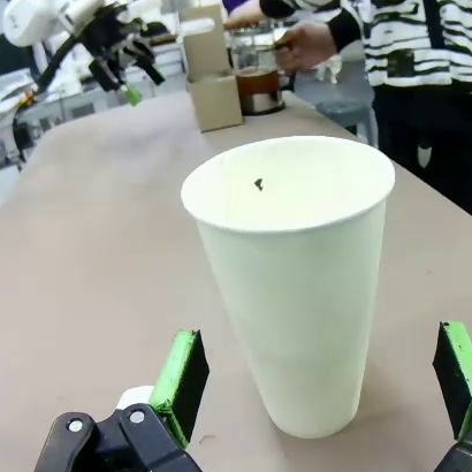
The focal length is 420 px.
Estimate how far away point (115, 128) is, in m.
0.84
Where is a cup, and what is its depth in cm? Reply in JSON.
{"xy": [297, 278], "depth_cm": 15.2}
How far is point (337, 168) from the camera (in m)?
0.20
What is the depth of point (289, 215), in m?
0.22
